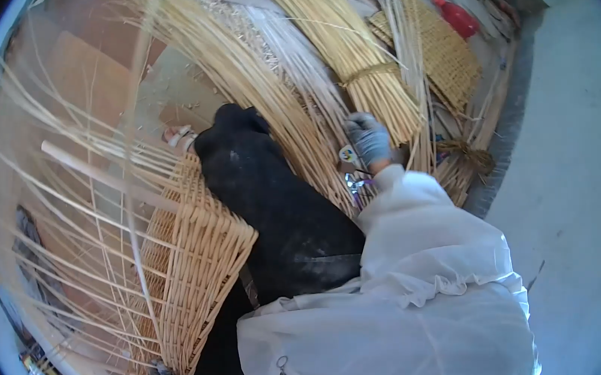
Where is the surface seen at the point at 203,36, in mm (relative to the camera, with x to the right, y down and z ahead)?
(-377, -580, 687)

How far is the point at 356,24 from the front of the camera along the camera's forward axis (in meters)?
0.61

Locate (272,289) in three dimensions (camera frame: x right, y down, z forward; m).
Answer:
(-0.048, 0.172, 0.360)

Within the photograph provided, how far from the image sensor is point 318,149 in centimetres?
71.8

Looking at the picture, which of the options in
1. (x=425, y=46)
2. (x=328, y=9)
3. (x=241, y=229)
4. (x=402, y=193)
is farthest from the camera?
(x=425, y=46)

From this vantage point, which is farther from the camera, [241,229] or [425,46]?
[425,46]

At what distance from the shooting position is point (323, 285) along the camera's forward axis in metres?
0.35

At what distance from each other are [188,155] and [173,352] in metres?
0.49

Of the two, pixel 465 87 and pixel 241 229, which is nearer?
pixel 241 229

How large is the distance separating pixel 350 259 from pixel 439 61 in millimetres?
848

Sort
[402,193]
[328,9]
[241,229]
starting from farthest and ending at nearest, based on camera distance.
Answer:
1. [328,9]
2. [402,193]
3. [241,229]

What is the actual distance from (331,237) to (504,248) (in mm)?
285

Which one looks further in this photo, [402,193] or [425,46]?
[425,46]

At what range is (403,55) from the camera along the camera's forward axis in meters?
0.67

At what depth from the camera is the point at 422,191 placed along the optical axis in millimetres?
343

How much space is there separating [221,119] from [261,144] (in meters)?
0.11

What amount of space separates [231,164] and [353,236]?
0.24 metres

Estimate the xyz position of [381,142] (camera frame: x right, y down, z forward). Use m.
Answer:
(0.147, -0.082, 0.395)

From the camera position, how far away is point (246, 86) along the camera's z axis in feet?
2.29

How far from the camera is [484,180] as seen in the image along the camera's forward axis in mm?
707

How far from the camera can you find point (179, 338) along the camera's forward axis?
1.028 ft

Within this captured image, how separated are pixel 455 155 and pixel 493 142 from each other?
0.843ft

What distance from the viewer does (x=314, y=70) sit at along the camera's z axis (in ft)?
2.36
